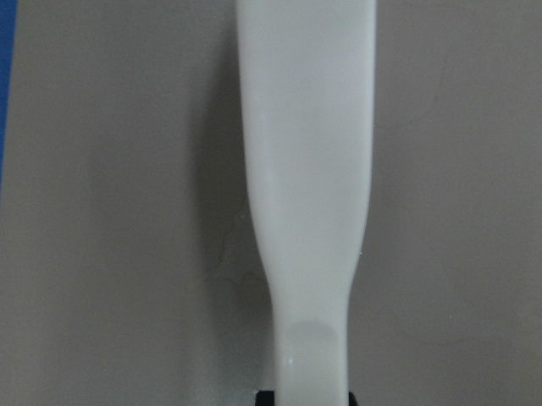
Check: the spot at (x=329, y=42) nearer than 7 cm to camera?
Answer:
No
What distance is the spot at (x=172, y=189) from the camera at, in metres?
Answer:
0.212 m
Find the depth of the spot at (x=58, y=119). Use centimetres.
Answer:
20.1 cm
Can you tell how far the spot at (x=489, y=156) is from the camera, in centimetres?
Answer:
23.7 cm
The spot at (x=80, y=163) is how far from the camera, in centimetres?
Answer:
20.4 cm
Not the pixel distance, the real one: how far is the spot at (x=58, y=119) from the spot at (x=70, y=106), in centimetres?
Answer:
0.9 cm
